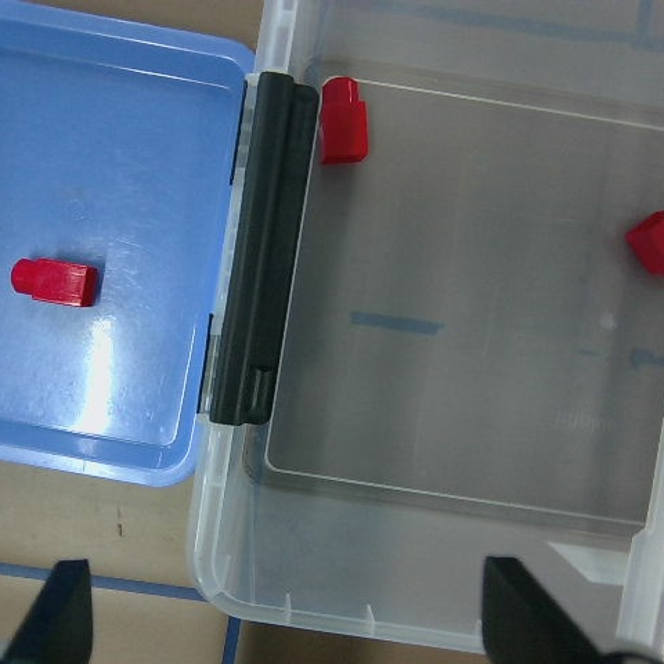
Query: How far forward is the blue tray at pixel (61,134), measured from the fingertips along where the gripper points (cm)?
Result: ~35.3 cm
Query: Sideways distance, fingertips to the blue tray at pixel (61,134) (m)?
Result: left: 0.151 m
